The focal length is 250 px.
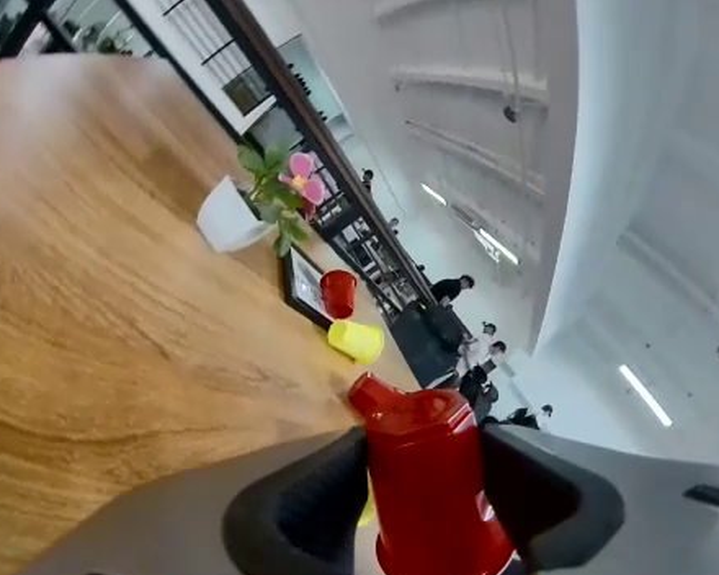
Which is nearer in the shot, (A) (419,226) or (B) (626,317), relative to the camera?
(B) (626,317)

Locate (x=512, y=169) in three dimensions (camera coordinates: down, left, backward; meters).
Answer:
(-1.918, -2.261, -3.173)

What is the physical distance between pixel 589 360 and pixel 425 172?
17.887 ft

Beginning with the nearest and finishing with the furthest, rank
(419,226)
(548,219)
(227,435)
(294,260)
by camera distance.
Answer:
(227,435), (294,260), (548,219), (419,226)

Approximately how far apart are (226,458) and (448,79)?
4800 millimetres

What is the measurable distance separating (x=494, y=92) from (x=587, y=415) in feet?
17.29

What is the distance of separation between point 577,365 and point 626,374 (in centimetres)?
107.8

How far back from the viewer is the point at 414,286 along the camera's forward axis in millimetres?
1396

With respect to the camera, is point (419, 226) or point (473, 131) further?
point (419, 226)

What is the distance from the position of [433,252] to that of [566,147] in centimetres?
426.9

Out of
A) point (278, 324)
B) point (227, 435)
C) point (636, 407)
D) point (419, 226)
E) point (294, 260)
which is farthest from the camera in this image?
point (419, 226)

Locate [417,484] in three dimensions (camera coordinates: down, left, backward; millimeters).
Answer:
(72, -18, -72)

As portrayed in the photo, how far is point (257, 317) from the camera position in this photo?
0.949 ft

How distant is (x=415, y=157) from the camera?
5647mm

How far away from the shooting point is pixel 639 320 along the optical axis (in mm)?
1971

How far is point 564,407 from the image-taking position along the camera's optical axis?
114.55 inches

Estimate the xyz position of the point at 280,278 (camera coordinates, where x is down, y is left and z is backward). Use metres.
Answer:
(-0.015, 0.128, -0.406)

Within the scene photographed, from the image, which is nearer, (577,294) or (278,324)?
(278,324)

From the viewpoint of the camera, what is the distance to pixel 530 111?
2.17 meters

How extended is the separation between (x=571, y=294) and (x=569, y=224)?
1.62 metres

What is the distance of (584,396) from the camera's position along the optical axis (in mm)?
2798

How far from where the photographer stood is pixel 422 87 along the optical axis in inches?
158.53

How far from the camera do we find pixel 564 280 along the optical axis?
2041 millimetres
